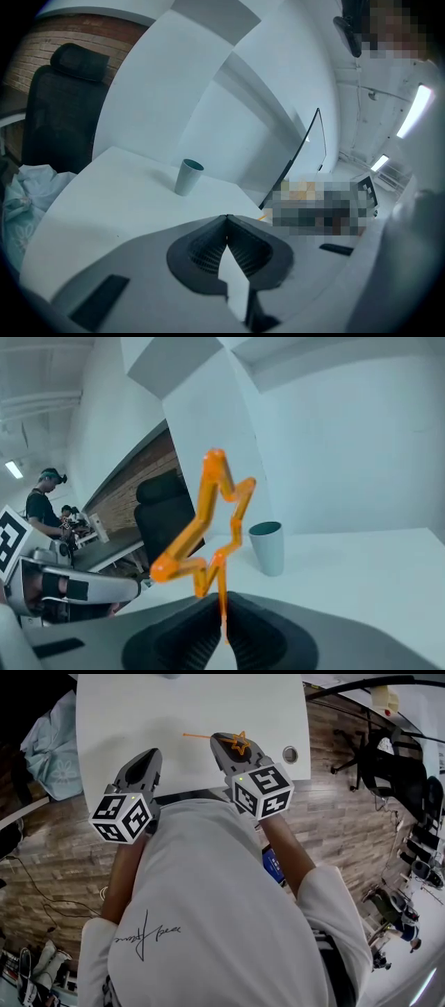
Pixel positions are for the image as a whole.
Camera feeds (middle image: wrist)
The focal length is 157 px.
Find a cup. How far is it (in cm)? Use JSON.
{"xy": [269, 546], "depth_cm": 32.5}
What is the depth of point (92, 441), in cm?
139.8
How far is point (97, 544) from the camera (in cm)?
144.0
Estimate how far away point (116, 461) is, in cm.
120.1
